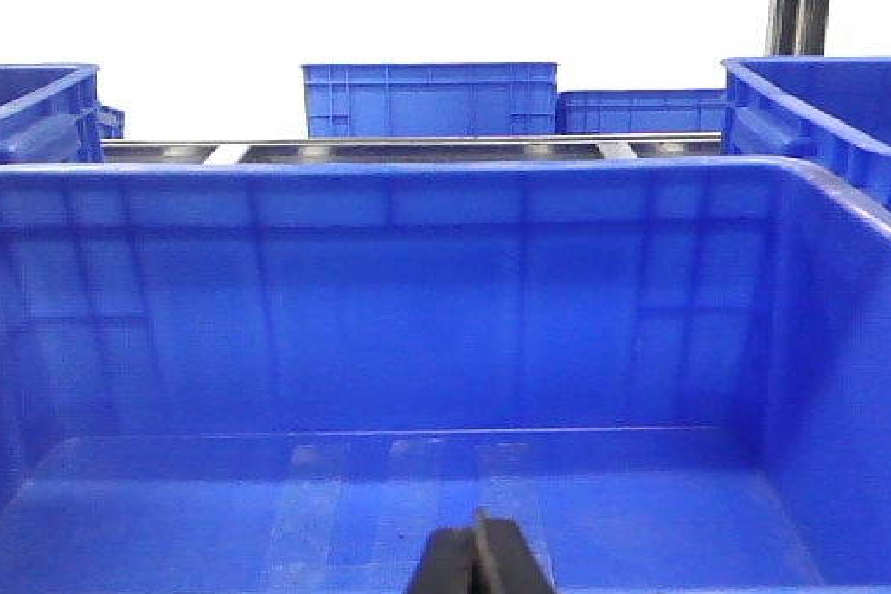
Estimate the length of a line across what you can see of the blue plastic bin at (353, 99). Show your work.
Real span ≈ 36.8 cm
Edges: (307, 101), (556, 99)
Span in the image = √((556 − 307)² + (101 − 99)²) = 249 px
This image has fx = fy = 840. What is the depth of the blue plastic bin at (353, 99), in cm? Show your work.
Depth = focal length × real span / span in the image = 840 × 36.8 / 249 = 124.1 cm
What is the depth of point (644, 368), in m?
0.465
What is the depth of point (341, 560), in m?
0.401
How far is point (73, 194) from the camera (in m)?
0.419
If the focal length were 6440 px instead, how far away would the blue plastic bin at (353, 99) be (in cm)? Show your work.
Depth = focal length × real span / span in the image = 6440 × 36.8 / 249 = 951.8 cm
